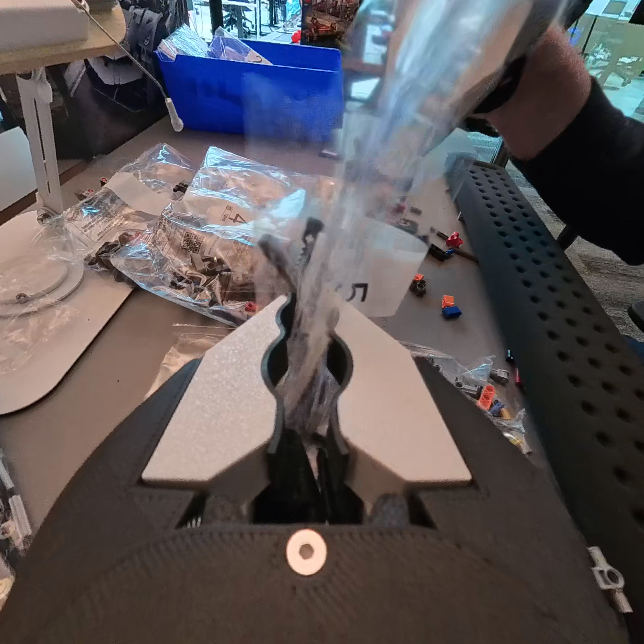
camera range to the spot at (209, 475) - 6.2 centimetres.
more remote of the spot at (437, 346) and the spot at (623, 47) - The spot at (623, 47).
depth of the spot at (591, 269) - 174.4 centimetres.
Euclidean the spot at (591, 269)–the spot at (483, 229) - 183.6 centimetres.
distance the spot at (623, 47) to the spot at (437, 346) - 562.3 centimetres.
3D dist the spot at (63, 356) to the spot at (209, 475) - 22.8 centimetres.
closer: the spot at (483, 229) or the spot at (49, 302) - The spot at (49, 302).
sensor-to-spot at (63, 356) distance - 22.2 centimetres.
